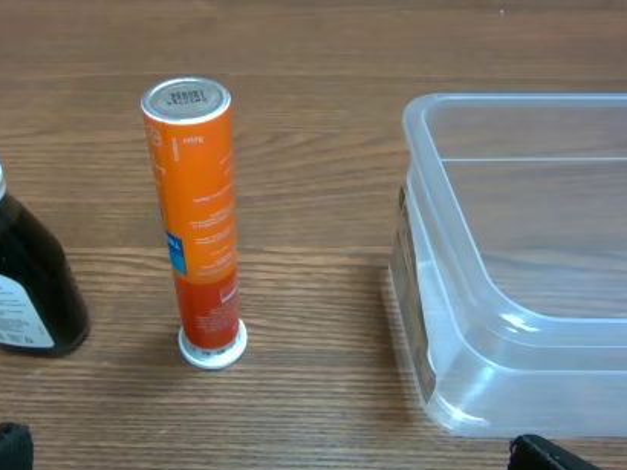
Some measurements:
**Question:** Starting above the bottle at pixel <6, 273>, does the gripper need to move right in the image to reach the orange cylindrical tube? Return JSON.
**Answer:** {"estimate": "yes"}

**Question:** Which direction, left or right, is a sideways-moving arm going if it passes over the bottle at pixel <6, 273> before the orange cylindrical tube? Return JSON.
**Answer:** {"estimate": "right"}

**Question:** After turning the picture upside down, would the bottle at pixel <6, 273> end up nearer the bottom edge than the orange cylindrical tube? Return JSON.
**Answer:** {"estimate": "no"}

**Question:** Suppose the photo is turned upside down. Does the orange cylindrical tube end up nearer the top than the bottle at pixel <6, 273>? Return JSON.
**Answer:** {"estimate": "no"}

